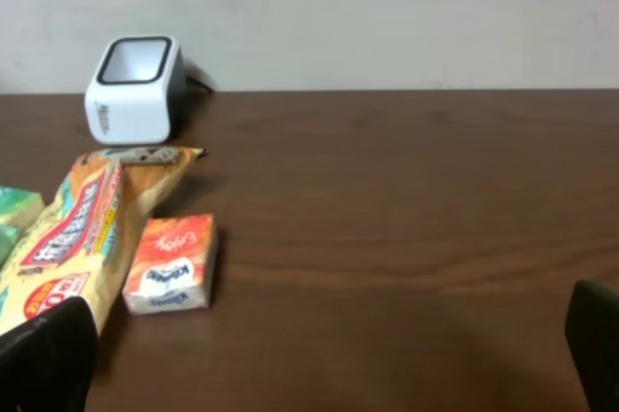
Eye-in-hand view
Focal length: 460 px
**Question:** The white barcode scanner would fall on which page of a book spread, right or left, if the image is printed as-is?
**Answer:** Left.

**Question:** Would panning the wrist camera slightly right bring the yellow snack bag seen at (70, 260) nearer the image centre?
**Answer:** No.

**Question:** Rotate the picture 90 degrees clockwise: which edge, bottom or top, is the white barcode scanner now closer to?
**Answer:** Top.

